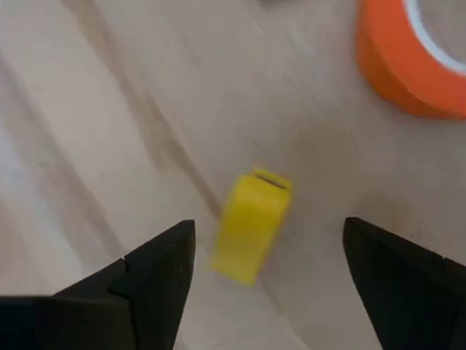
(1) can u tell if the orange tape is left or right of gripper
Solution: right
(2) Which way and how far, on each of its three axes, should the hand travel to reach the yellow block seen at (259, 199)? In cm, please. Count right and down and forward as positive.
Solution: -0.4, -1.6, -0.8
